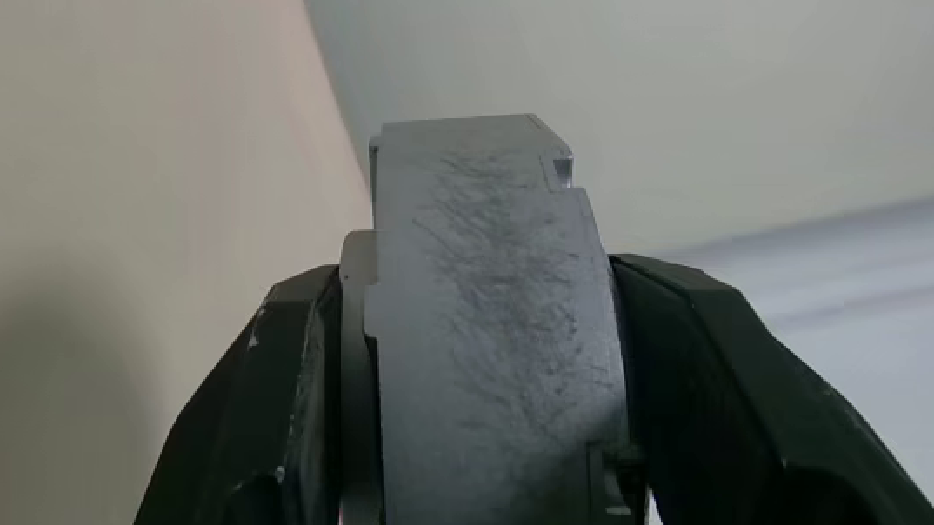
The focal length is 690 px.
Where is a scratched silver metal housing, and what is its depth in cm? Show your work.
Location: (489, 310)
Endpoints: (380, 366), (619, 342)
Size in the image = √((619 - 380)² + (366 - 342)²) = 240 px
Actual size ≈ 2.8 cm
Distance from the camera = focal length · actual size / size in the image = 690 · 2.8 / 240 = 8.0 cm
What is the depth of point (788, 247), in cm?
89.3
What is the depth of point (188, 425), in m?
0.067
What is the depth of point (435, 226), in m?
0.089
